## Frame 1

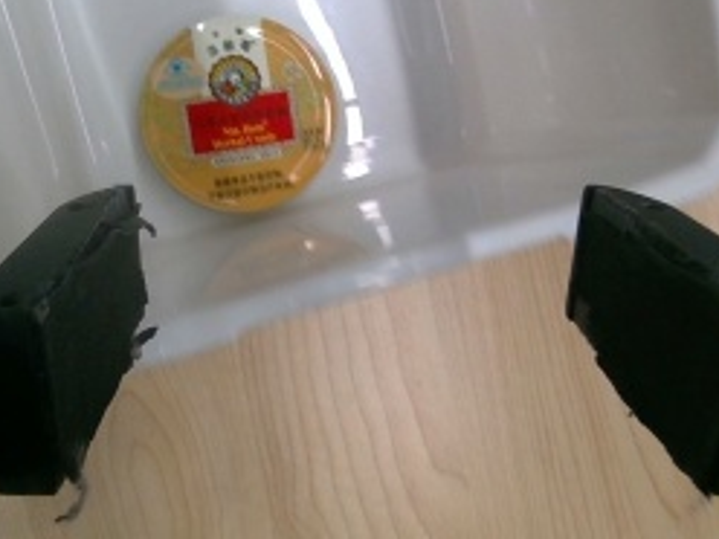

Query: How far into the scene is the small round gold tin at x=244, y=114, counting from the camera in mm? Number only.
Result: 231
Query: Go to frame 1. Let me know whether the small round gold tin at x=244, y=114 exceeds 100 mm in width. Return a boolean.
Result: false
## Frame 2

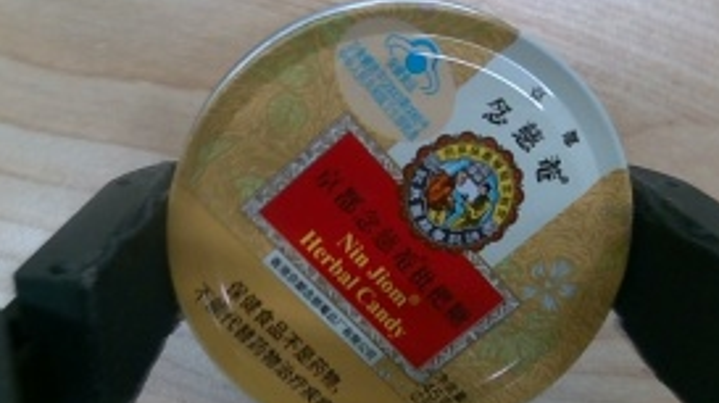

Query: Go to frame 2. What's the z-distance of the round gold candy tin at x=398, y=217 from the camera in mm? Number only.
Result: 71
